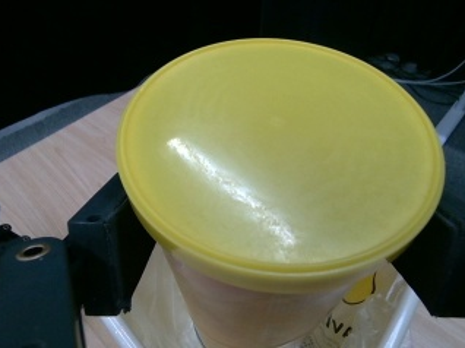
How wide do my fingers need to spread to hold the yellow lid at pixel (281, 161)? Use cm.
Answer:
7.0 cm or so.
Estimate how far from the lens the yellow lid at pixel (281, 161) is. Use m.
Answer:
About 0.069 m.
